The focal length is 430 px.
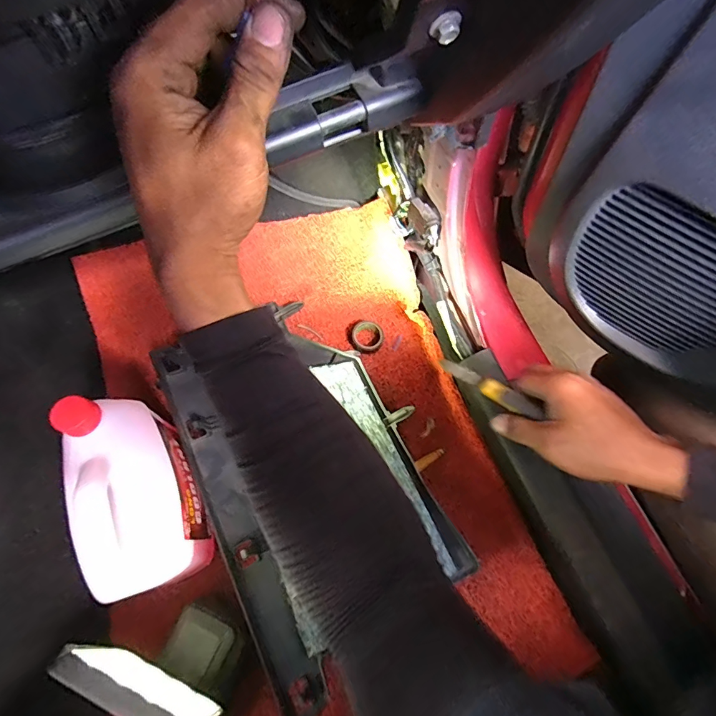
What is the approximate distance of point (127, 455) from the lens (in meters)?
0.398

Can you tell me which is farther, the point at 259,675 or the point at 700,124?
the point at 259,675

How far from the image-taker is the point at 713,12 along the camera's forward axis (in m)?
0.231

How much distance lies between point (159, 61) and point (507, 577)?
0.541 metres

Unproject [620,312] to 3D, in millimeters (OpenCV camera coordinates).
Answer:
(256, -46, 413)

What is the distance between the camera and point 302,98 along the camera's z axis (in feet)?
0.907

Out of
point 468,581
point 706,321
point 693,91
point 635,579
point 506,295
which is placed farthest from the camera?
point 506,295

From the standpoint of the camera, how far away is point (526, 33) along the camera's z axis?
21.6cm

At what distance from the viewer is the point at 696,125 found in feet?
0.891

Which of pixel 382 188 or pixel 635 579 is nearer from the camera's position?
pixel 635 579

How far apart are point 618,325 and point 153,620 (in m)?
0.591

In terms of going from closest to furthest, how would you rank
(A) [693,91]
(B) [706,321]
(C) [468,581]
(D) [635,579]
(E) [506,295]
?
(A) [693,91] < (B) [706,321] < (D) [635,579] < (C) [468,581] < (E) [506,295]

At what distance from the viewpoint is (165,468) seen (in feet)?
1.378

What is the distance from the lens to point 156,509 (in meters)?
0.396

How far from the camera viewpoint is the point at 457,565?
0.437 metres

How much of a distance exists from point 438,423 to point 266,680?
0.319m

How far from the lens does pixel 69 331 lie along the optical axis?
0.563 metres

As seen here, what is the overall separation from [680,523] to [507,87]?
46.6 cm

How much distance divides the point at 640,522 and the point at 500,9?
478 mm

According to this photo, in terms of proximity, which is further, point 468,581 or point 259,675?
point 468,581

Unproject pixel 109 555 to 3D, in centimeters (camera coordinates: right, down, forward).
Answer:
(-19.5, 15.4, 35.4)

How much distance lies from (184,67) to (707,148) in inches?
12.70

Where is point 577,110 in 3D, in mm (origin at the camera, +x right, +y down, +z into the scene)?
(176, -199, 332)
